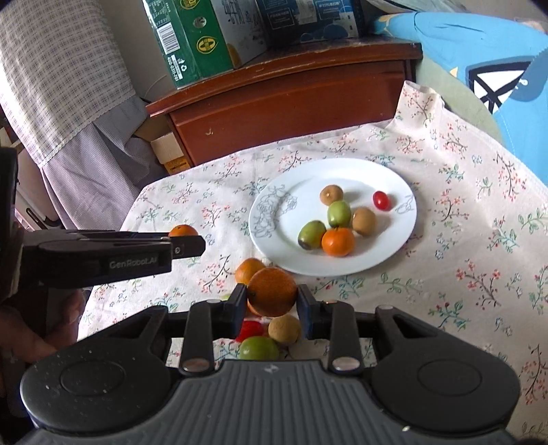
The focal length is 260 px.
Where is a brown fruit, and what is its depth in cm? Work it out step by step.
Pixel: (284, 328)
Edges: (275, 342), (294, 316)
Apparent size = sqrt((294 - 275)^2 + (342 - 316)^2) = 32 px
Physical size ≈ 2.7 cm
Depth = focal length * physical size / apparent size = 260 * 2.7 / 32 = 21.9 cm
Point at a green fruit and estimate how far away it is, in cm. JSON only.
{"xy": [259, 347], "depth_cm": 19.1}
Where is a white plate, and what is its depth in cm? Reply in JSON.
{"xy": [294, 191], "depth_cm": 35.3}
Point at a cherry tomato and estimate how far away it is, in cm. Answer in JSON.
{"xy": [381, 200], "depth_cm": 27.6}
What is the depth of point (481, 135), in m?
0.205
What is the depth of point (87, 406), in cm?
3.4
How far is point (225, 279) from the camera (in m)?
0.285
